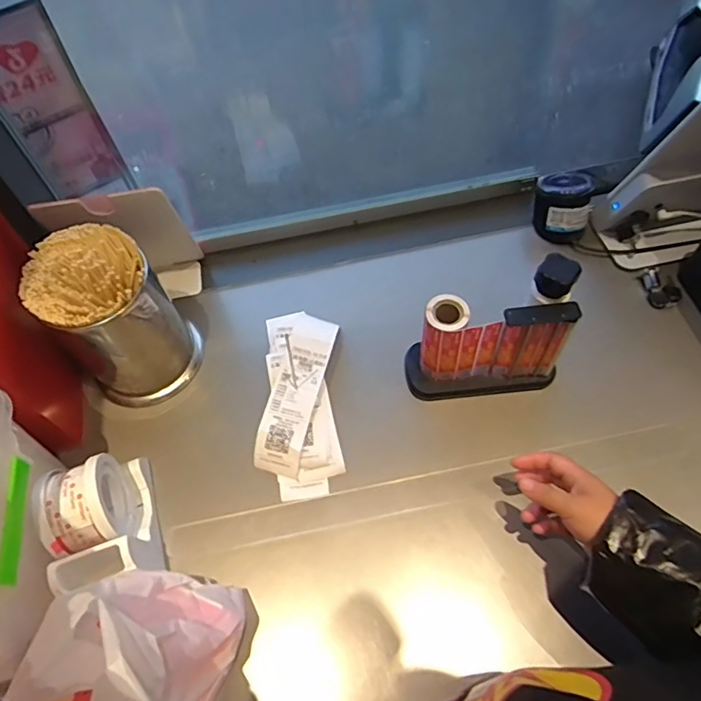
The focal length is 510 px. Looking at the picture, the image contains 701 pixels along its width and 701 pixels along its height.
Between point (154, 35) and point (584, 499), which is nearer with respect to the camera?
point (584, 499)

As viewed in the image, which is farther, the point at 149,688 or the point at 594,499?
the point at 594,499

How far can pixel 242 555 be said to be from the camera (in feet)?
1.86

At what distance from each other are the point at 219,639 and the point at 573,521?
12.87 inches

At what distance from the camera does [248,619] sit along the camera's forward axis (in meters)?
0.53

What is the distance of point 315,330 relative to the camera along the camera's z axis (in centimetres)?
66.0

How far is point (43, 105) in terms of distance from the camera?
1846mm

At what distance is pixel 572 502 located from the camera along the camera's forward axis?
44.2cm

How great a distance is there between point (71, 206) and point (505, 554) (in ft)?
1.99

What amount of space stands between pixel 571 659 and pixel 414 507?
20.1 centimetres

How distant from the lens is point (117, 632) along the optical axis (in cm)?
35.4

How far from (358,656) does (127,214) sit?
54.2 centimetres

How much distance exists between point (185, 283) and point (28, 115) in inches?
64.14

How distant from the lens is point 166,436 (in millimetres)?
633

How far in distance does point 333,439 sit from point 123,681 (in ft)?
1.05

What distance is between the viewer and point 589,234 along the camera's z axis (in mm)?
754

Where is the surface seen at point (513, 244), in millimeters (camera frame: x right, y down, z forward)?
(246, -160, 777)

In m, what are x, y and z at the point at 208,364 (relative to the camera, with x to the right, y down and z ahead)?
(-0.195, 0.019, 0.705)

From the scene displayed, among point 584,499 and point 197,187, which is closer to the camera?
point 584,499

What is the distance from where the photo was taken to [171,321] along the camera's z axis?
2.039ft

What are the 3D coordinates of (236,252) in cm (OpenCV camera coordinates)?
(-17.2, -14.8, 78.0)

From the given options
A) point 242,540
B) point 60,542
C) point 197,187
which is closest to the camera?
point 60,542

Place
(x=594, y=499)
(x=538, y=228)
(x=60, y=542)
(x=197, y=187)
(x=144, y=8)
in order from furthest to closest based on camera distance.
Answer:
(x=197, y=187) → (x=144, y=8) → (x=538, y=228) → (x=60, y=542) → (x=594, y=499)
